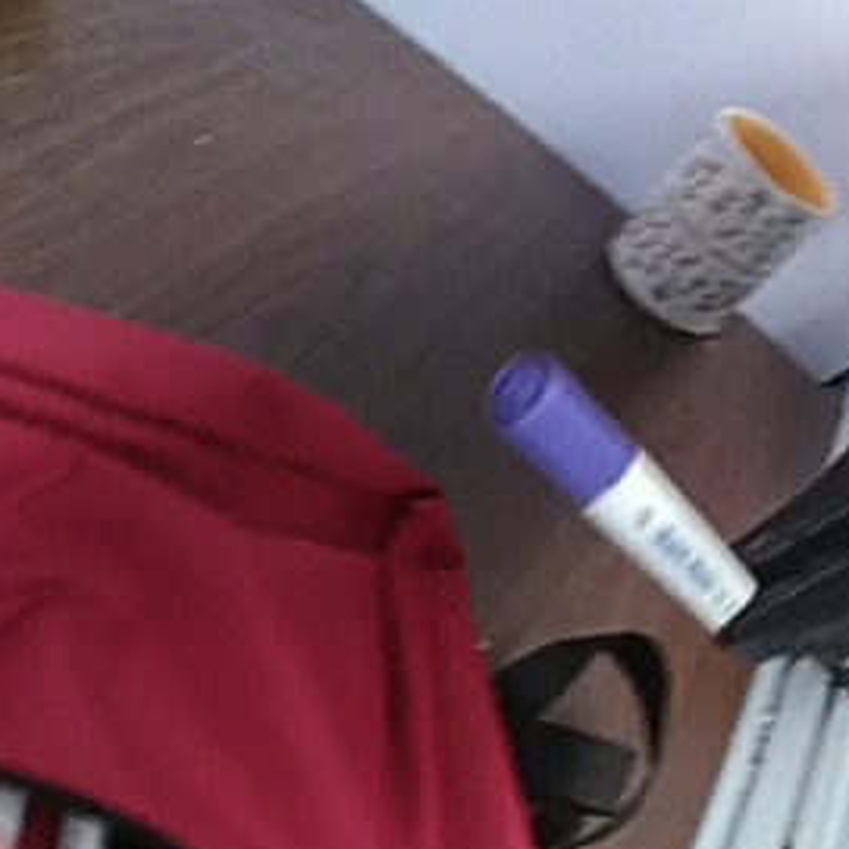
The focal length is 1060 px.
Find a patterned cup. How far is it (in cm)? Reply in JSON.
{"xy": [740, 198], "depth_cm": 55.9}
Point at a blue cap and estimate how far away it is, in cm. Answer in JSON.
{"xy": [546, 415], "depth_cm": 16.9}
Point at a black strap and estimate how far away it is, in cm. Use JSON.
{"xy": [587, 784], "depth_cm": 35.1}
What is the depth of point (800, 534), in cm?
23.0
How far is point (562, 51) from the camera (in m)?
0.72
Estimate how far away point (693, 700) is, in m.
0.47
